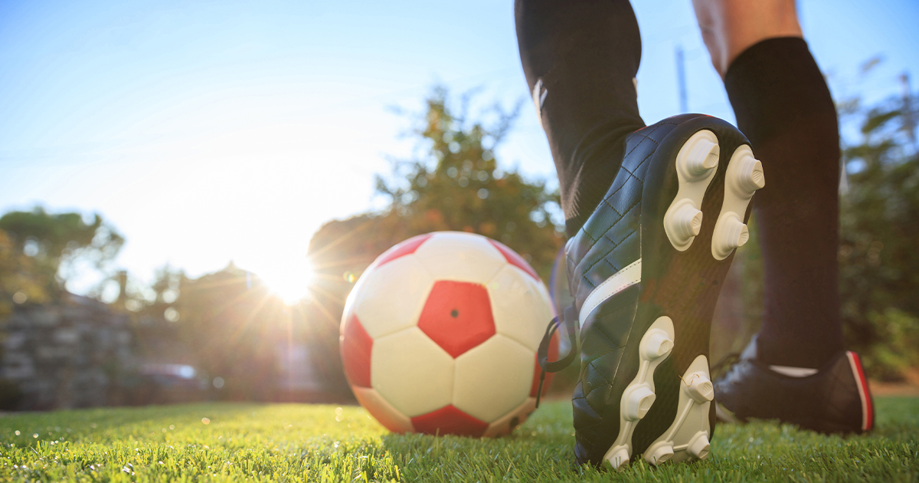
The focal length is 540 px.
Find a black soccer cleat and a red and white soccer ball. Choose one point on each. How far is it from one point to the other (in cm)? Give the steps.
Black soccer cleat: at (655, 290), depth ~ 34.9 cm
Red and white soccer ball: at (446, 336), depth ~ 58.9 cm
Gap across the image ~ 15.9 cm
Depth gap = 58.9 - 34.9 = 24.0 cm
Distance = sqrt(gap across the image**2 + depth gap**2) = sqrt(15.9**2 + 24.0**2) = 28.8 cm
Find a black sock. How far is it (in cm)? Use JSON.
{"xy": [793, 198], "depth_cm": 51.1}
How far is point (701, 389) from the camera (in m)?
0.347
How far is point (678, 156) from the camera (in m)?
0.346
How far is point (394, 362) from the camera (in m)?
0.598
